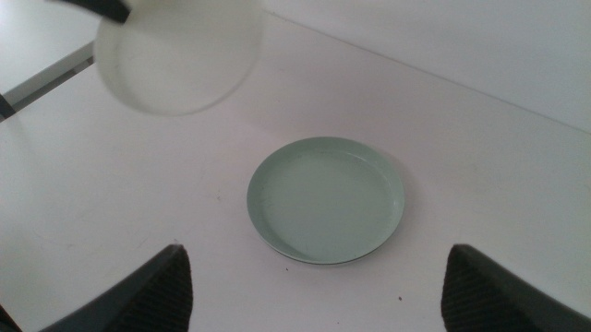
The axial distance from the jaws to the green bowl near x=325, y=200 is 368 mm.
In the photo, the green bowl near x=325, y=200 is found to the right of the gripper.
